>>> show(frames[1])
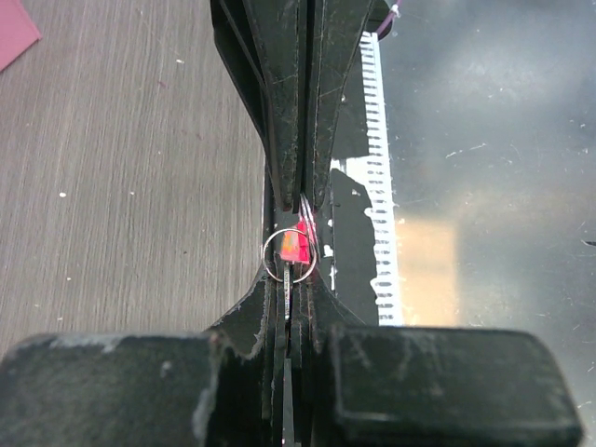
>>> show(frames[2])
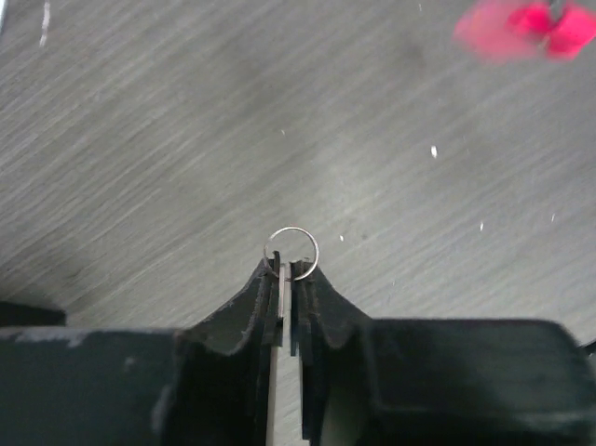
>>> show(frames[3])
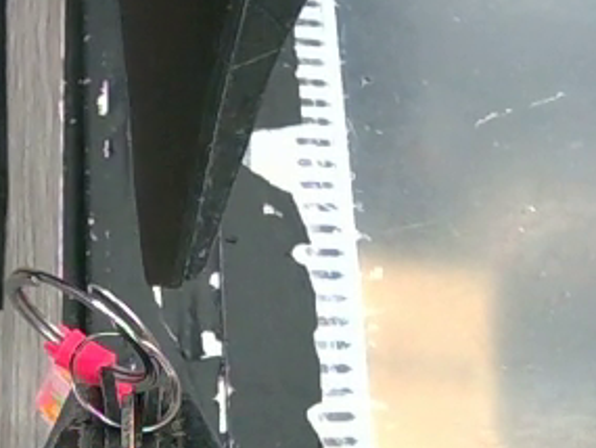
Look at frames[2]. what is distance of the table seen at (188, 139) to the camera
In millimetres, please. 222 mm
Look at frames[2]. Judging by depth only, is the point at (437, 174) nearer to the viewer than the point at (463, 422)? no
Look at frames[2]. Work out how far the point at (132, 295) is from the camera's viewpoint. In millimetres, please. 246 mm
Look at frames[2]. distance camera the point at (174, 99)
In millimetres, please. 216 mm
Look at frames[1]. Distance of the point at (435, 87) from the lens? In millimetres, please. 444 mm
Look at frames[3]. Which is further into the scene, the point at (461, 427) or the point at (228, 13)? the point at (461, 427)
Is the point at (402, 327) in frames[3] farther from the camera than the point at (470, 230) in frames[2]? yes
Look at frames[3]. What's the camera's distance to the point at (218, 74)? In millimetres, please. 109 mm
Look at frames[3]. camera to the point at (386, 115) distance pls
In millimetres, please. 427 mm
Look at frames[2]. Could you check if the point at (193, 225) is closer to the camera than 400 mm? yes
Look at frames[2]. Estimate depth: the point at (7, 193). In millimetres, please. 226 mm
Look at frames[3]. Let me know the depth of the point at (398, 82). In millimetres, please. 436 mm
